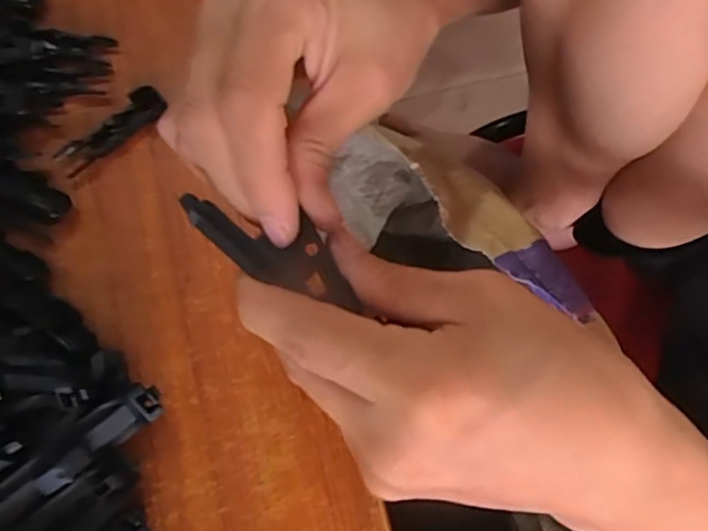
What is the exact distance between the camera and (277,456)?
25.1 cm

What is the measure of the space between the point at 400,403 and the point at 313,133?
8.8cm

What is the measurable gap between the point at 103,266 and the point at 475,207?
196 millimetres

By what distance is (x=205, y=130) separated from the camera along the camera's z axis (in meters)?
0.172

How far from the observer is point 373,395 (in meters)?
0.152

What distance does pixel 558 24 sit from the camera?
0.238m

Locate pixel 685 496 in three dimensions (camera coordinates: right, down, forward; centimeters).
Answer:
(9.2, 6.4, 16.9)

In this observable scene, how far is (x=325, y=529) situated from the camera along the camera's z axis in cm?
24.3

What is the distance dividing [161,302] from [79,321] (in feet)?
0.114

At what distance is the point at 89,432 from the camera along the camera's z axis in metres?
0.230

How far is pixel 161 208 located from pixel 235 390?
0.091 meters

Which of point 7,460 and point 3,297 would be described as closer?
point 7,460

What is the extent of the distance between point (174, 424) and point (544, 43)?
22.5 centimetres

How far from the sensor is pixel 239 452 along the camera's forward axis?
0.252 m

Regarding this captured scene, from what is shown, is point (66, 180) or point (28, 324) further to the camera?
point (66, 180)

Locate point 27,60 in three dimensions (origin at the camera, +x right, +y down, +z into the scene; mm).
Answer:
(-155, -97, 288)

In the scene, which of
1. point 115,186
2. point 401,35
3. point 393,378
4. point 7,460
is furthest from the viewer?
point 115,186

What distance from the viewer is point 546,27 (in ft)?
0.818

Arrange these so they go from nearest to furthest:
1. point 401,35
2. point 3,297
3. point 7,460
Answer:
point 401,35 < point 7,460 < point 3,297

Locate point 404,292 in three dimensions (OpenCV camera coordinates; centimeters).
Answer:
(1.5, 0.8, 17.9)

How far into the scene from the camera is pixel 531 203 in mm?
410

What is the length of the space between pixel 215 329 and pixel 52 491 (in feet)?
0.280
